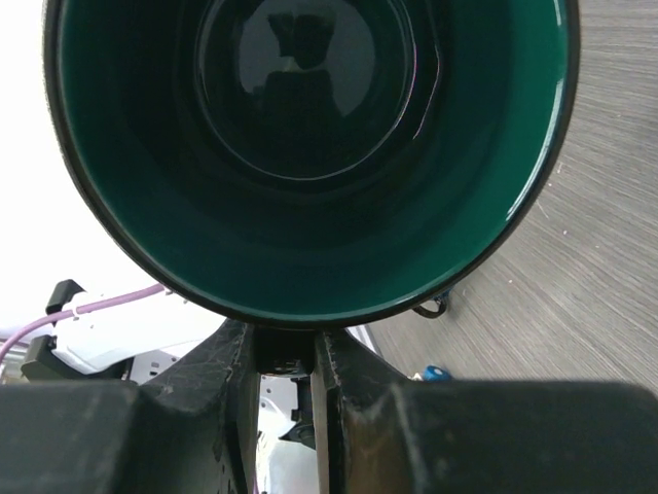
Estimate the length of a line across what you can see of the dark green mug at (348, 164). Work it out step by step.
True size ≈ 10.0 cm
Edges: (67, 164), (554, 164)
Size in pixels = 554 - 67 = 487 px
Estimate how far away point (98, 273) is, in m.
0.779
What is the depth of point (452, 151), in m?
0.120
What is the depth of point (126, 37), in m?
0.101
